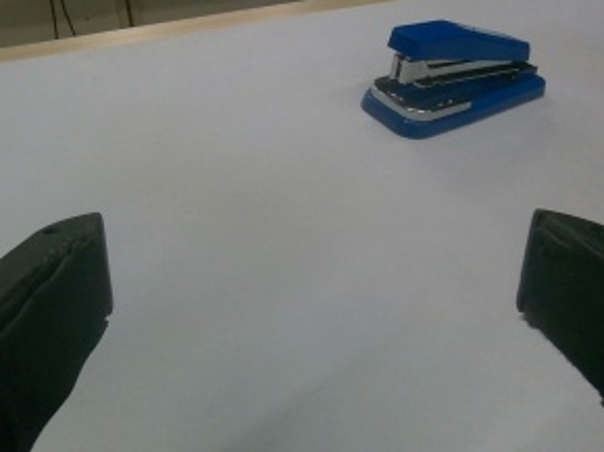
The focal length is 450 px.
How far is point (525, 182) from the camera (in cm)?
24.8
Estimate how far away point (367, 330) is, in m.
0.176
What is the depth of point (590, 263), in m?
0.075
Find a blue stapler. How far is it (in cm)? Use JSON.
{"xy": [463, 76], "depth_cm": 29.2}
